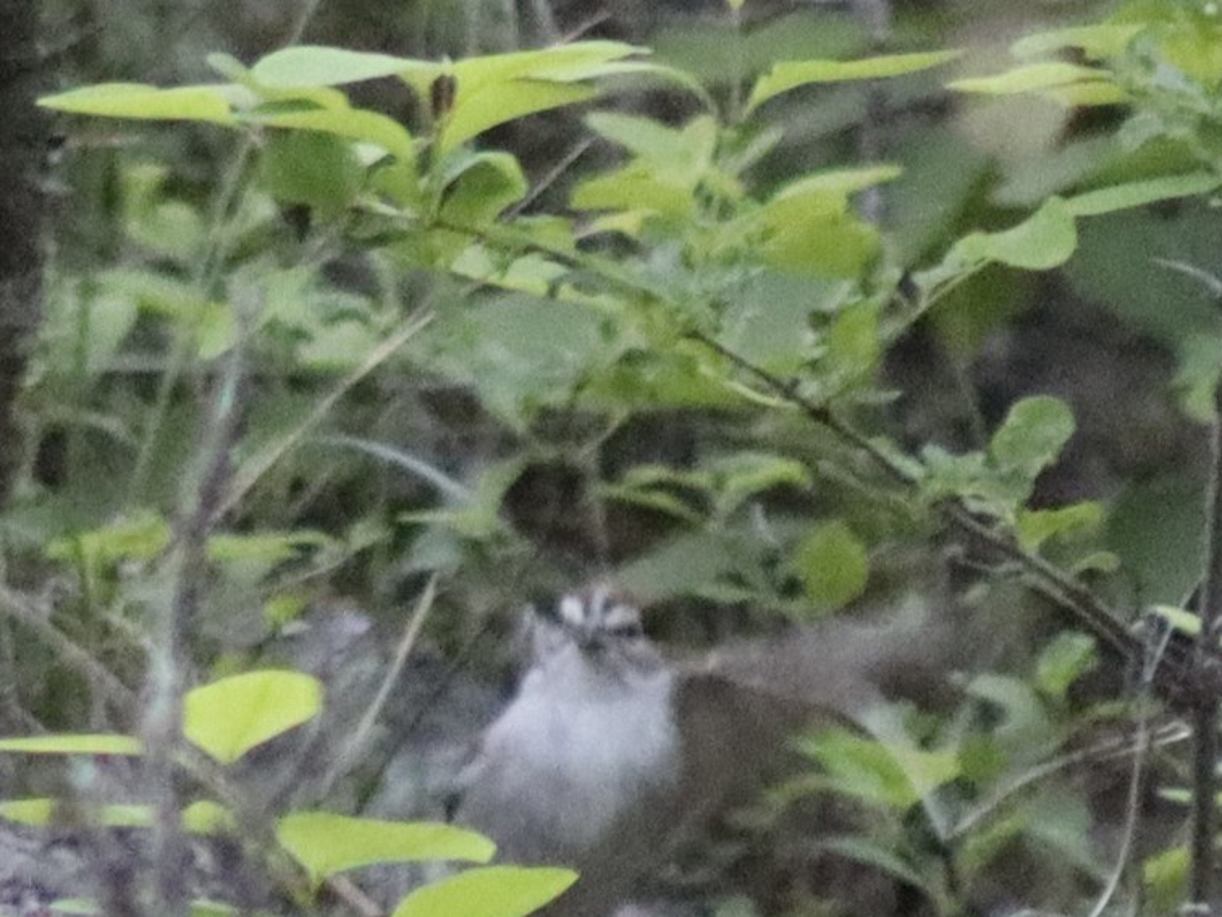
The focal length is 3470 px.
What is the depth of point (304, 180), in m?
0.86
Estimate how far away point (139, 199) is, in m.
1.35
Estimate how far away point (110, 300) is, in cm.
126.0
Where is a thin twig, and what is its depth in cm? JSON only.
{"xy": [1209, 639], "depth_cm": 92.4}
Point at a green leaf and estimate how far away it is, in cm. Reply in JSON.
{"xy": [374, 843], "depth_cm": 74.3}
